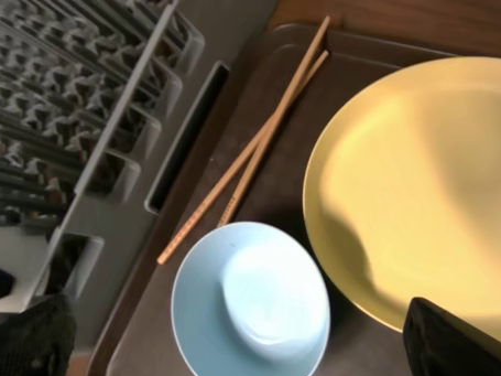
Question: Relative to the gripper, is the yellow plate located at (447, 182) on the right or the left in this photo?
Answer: Right

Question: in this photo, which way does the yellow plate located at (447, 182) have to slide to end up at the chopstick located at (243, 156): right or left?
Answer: Left

